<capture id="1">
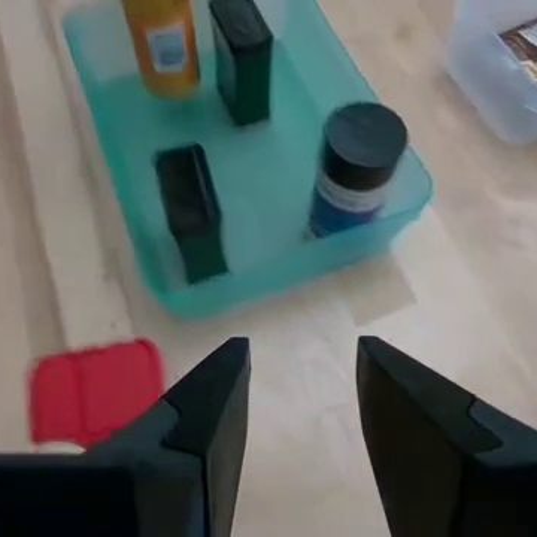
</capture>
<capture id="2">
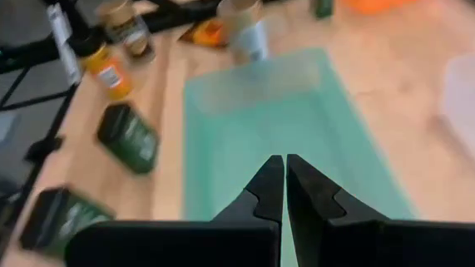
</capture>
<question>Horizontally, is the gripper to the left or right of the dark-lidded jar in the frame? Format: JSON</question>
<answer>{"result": "right"}</answer>
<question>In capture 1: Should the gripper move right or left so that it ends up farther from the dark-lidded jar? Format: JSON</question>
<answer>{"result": "left"}</answer>
